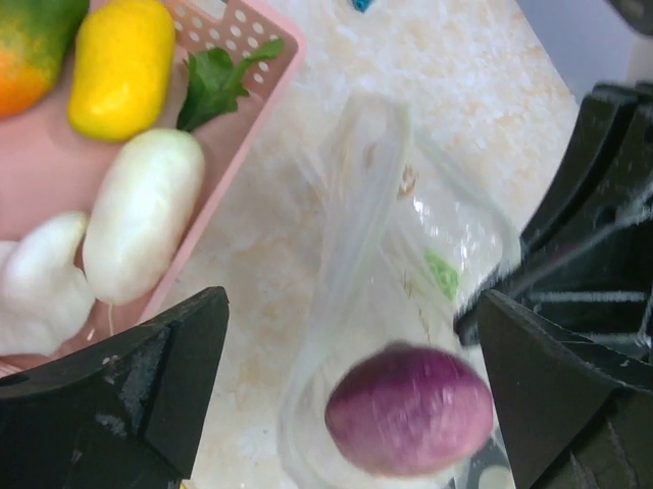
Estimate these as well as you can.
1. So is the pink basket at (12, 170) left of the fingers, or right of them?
Left
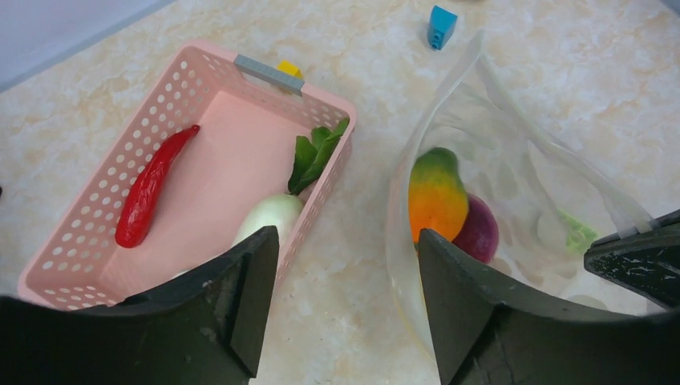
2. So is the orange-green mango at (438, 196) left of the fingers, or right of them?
Right
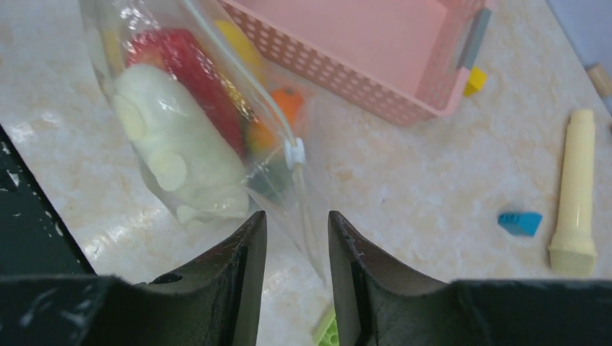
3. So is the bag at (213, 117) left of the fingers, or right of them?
Left
